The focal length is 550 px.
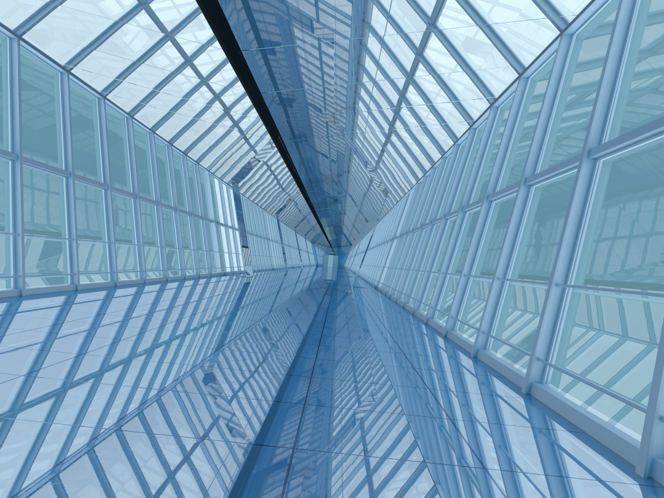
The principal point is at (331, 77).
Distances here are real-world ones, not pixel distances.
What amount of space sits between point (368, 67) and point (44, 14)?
5042mm

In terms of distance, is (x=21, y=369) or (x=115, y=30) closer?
(x=21, y=369)

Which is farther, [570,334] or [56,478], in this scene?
[570,334]

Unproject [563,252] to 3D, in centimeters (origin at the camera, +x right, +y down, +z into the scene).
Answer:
(222, 167, 525)

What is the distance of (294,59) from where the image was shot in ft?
26.1

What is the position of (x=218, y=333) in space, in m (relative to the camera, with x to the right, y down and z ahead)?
(-1.39, 3.15, 6.77)

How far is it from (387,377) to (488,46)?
4986mm

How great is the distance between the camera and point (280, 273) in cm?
3469

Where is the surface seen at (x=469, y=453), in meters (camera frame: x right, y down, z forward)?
(0.77, 2.12, 3.10)

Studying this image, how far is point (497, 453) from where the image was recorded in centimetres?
314

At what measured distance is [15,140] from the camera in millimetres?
9765

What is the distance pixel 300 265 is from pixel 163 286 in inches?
1951

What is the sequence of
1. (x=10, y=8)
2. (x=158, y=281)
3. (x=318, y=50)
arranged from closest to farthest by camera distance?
(x=318, y=50) < (x=10, y=8) < (x=158, y=281)

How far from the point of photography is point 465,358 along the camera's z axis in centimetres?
655

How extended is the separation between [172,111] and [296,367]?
905 centimetres

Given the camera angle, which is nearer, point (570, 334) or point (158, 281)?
point (158, 281)

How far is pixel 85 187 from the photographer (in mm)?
32239

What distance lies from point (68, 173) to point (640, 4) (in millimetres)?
42773

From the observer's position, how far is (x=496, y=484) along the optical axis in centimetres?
267

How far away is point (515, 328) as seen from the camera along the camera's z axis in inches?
855

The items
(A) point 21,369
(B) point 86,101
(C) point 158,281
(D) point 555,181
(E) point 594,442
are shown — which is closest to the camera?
(E) point 594,442

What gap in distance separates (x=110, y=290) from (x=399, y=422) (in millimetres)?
9442

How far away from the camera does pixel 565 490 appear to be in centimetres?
268
